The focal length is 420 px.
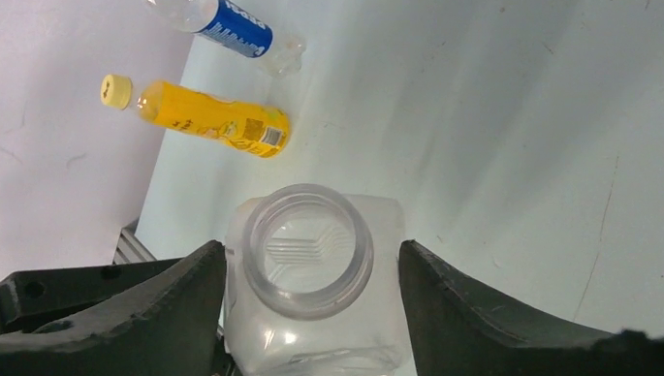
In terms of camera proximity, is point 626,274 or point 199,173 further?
point 199,173

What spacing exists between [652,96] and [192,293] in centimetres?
33.9

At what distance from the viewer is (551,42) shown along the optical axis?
0.35 m

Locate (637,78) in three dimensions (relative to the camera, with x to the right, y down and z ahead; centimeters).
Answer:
(22.0, -7.9, 31.0)

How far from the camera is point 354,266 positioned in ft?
0.51

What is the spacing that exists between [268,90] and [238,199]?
0.15 m

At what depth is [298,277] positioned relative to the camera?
0.16 metres

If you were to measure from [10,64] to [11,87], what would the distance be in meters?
0.03

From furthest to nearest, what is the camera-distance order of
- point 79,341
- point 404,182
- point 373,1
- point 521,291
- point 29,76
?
point 29,76 > point 373,1 > point 404,182 > point 521,291 > point 79,341

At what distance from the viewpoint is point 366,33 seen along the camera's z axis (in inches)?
18.64

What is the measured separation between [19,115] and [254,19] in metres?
0.42

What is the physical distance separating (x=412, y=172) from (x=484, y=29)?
5.67 inches

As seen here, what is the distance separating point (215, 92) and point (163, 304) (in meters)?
0.60

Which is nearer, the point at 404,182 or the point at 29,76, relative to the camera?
the point at 404,182

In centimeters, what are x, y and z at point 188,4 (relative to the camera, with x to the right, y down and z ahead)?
(-14.2, -18.1, 40.8)

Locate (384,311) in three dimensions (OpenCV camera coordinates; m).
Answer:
(0.020, 0.048, 0.160)

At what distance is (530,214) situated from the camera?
34.1cm

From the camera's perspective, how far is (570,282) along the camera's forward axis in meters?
0.32

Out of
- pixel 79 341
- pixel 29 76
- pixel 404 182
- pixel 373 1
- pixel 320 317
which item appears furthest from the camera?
pixel 29 76

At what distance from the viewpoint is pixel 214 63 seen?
659 mm

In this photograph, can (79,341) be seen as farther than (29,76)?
No

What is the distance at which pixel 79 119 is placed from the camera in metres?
0.67

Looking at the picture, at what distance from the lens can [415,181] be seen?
41.0 cm
